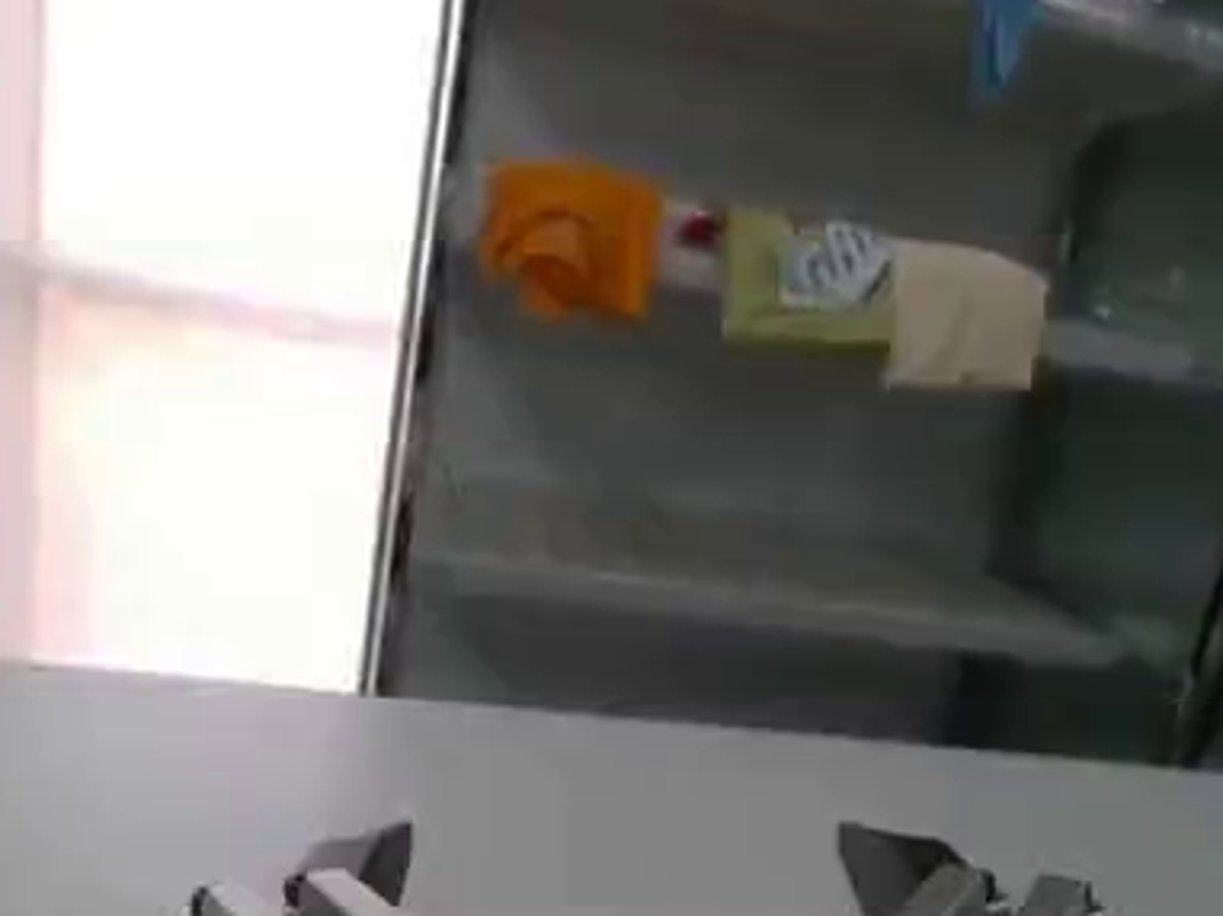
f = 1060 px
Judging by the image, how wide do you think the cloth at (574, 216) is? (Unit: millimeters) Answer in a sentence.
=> The real width of the cloth at (574, 216) is roughly 180 mm.
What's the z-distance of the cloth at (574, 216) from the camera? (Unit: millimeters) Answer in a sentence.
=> The z-distance from the camera to the cloth at (574, 216) is 1075 mm.
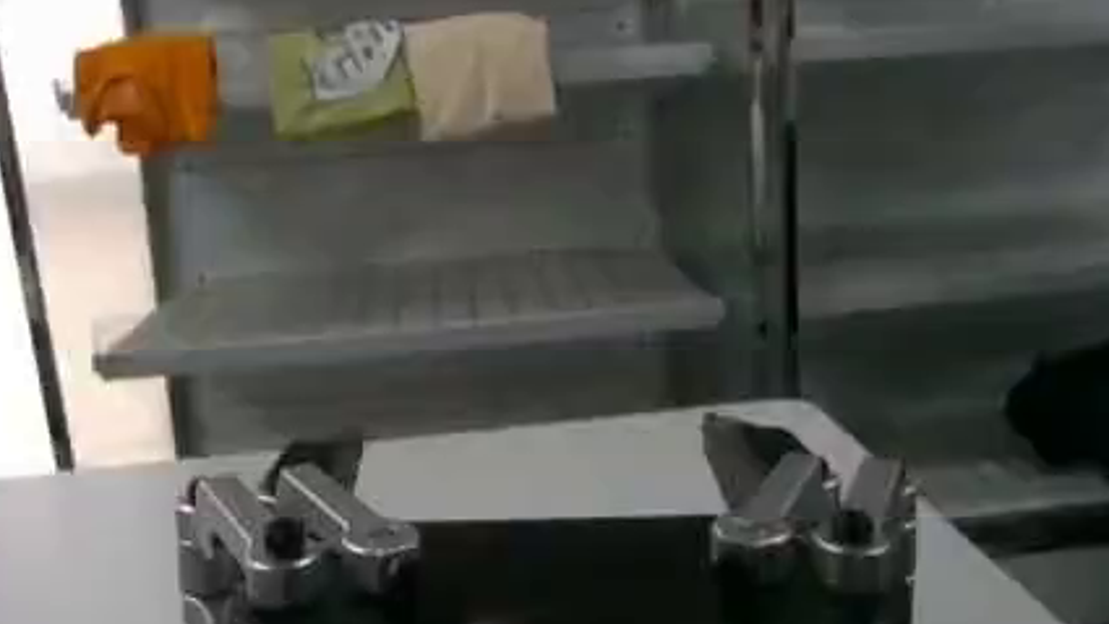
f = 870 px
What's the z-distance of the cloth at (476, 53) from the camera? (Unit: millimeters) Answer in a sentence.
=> The z-distance from the camera to the cloth at (476, 53) is 1172 mm.
